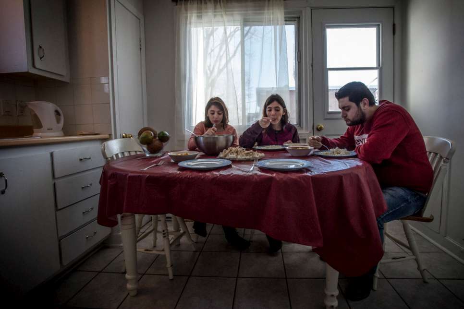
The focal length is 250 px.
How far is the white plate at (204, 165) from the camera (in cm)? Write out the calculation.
Opposite edges: (177, 164), (231, 164)
Real size parallel to the image plane ~ 25.2 cm
Size in the image = 231 - 177 = 54 px
Depth = focal length * real size / size in the image = 250 * 25.2 / 54 = 116.7 cm
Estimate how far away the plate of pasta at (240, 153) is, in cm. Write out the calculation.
Opposite edges: (218, 155), (264, 155)
Real size parallel to the image plane ~ 25.0 cm
Size in the image = 264 - 218 = 46 px
Depth = focal length * real size / size in the image = 250 * 25.0 / 46 = 135.9 cm
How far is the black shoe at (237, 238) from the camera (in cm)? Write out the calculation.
Opposite edges: (222, 226), (247, 248)
Real size parallel to the image plane ~ 26.6 cm
Size in the image = sqrt((247 - 222)**2 + (248 - 226)**2) = 33 px
Depth = focal length * real size / size in the image = 250 * 26.6 / 33 = 201.5 cm
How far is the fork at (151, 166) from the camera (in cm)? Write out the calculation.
Opposite edges: (143, 170), (164, 161)
Real size parallel to the image plane ~ 11.1 cm
Size in the image = sqrt((164 - 143)**2 + (170 - 161)**2) = 23 px
Depth = focal length * real size / size in the image = 250 * 11.1 / 23 = 120.7 cm
